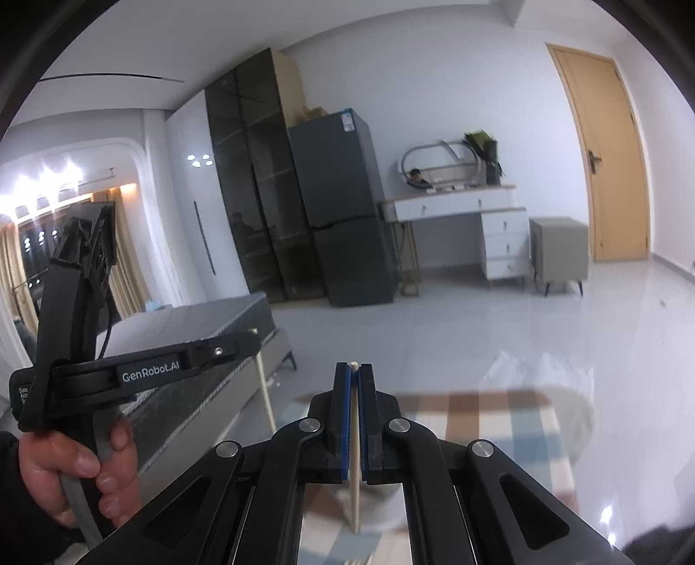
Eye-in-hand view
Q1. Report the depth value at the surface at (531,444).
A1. about 13.1 inches

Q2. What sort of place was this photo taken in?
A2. It was taken indoors, in a home-like room with white walls and a shiny pale floor.

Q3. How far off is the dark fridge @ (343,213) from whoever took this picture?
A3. about 67.4 inches

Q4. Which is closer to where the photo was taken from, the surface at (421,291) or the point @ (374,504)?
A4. the point @ (374,504)

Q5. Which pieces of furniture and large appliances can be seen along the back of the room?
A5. Tall cabinets, a fridge, a white dressing table with drawers, and a small grey cabinet.

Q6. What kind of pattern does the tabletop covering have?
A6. It has a pattern of coloured blocks in brown, cream and blue-grey.

